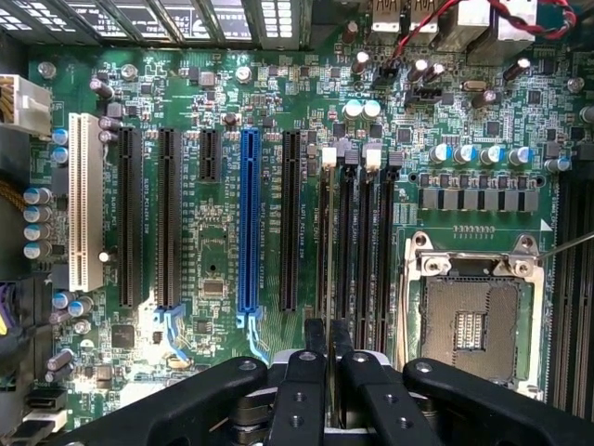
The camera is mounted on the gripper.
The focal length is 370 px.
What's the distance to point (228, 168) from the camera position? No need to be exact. around 19cm
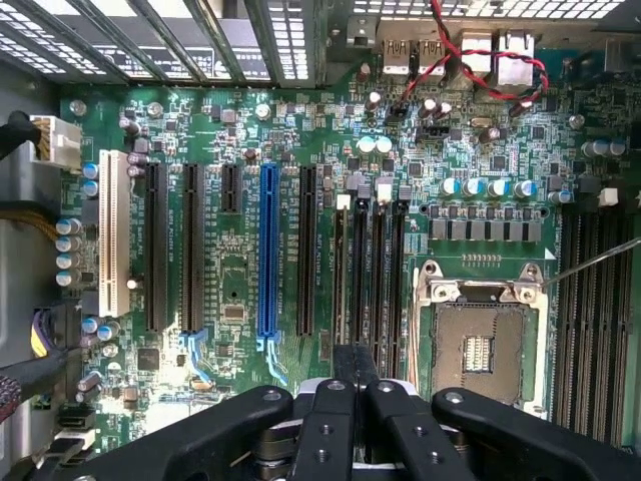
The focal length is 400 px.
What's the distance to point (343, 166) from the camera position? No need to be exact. around 21cm
